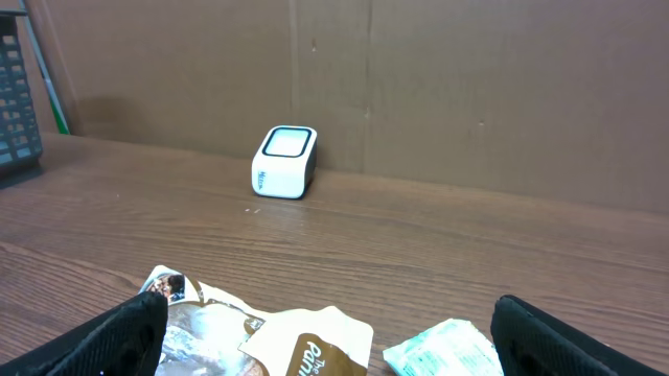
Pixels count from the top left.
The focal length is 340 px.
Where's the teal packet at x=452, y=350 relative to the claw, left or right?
Right.
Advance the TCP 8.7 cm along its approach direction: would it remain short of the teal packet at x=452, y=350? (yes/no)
Yes.
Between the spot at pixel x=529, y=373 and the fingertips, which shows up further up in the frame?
The fingertips.
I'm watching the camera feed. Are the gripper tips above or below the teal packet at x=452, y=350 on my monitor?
Above.
